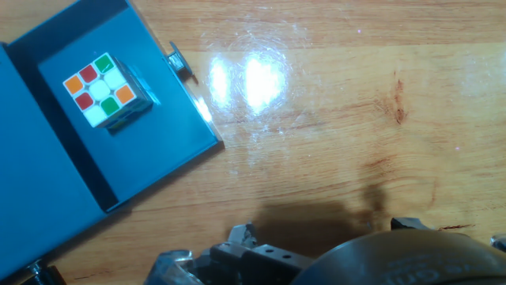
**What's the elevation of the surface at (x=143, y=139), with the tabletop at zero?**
It's 0.000 m up.

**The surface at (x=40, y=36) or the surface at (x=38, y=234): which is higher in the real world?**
It's the surface at (x=38, y=234).

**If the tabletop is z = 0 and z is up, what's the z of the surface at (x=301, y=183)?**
Its height is 0.000 m.

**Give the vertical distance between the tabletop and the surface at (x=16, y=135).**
It's 0.072 m up.

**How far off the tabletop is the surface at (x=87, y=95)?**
Its height is 0.064 m.

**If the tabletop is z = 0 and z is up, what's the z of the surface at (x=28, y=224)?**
It's 0.067 m up.

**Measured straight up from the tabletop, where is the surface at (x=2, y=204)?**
Its height is 0.066 m.

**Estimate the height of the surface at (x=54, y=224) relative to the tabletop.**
It's 0.068 m up.

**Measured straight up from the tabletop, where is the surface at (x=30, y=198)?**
Its height is 0.068 m.

